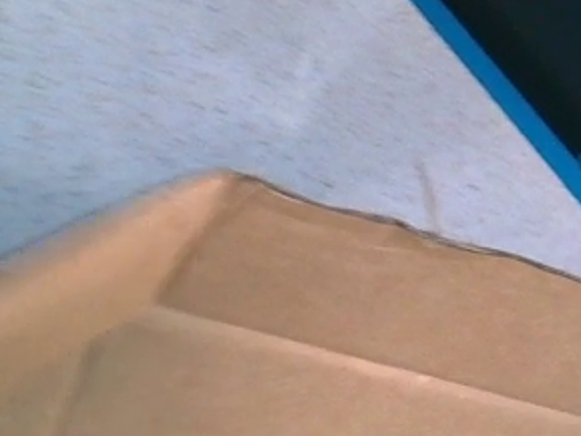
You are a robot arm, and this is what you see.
how much farther the spot at pixel (362,23) is than the spot at pixel (320,228) = 479 millimetres
measured depth of the spot at pixel (145,139) = 417 millimetres
front-most of the spot at pixel (179,334), the spot at pixel (63,300) = the spot at pixel (63,300)
depth order the spot at pixel (252,159) vs the spot at pixel (567,17) - farther = the spot at pixel (567,17)
